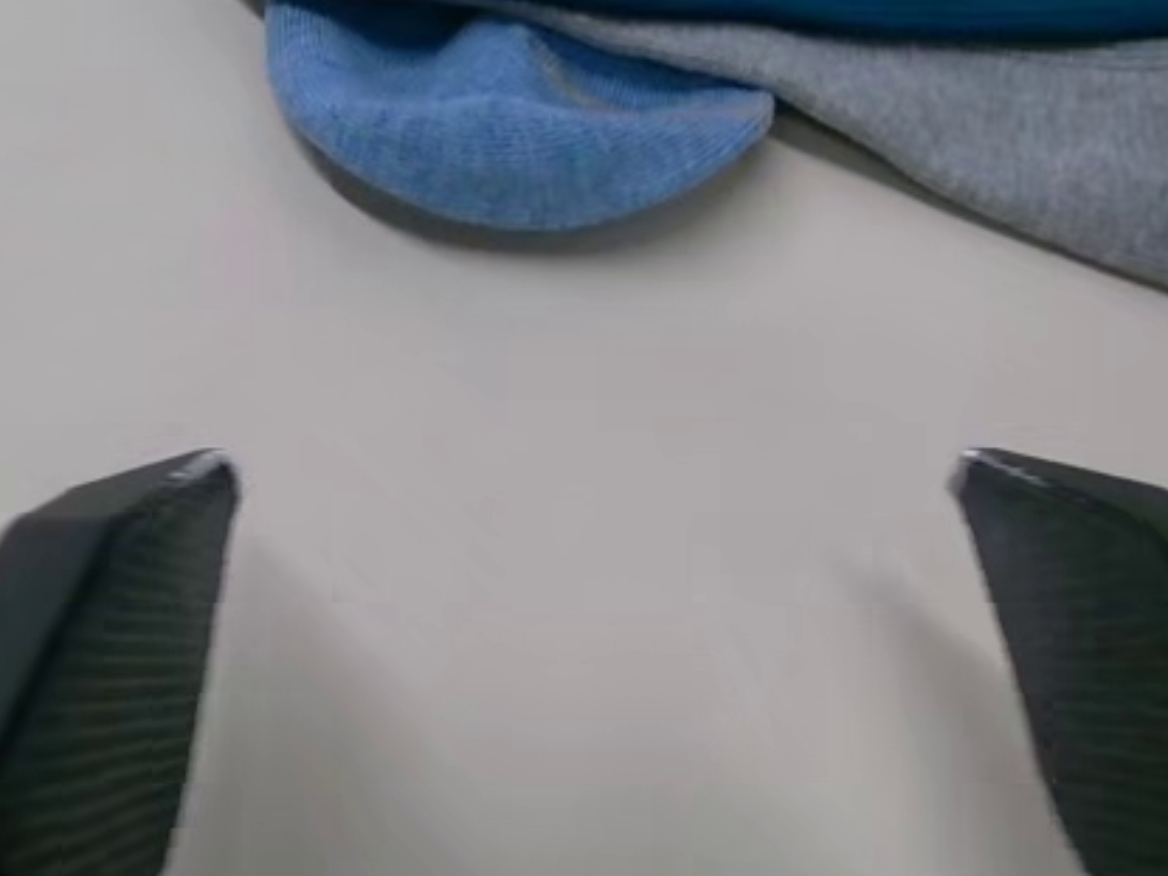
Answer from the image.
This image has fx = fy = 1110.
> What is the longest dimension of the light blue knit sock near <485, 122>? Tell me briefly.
End to end, the light blue knit sock near <485, 122> spans about 6.6 cm.
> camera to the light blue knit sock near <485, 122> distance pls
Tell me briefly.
The light blue knit sock near <485, 122> is at a depth of 15.0 cm.
